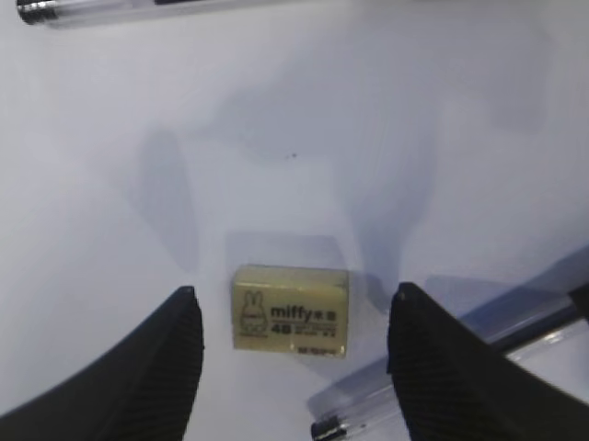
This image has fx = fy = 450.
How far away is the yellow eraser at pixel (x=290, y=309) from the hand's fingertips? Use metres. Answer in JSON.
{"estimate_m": 0.004}
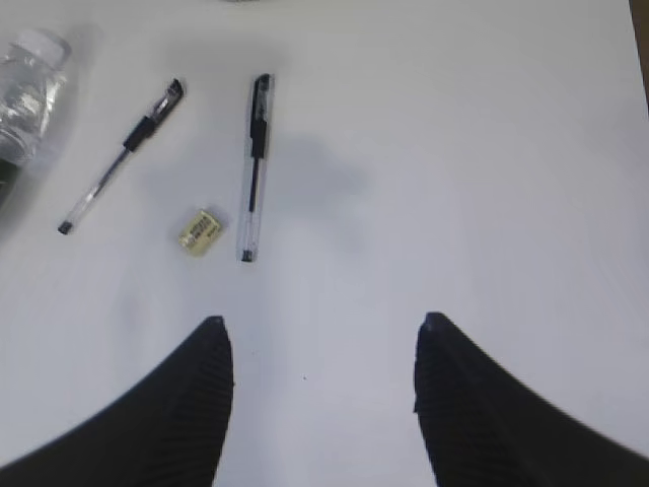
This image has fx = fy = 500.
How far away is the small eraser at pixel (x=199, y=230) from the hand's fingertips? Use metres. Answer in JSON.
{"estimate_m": 0.282}
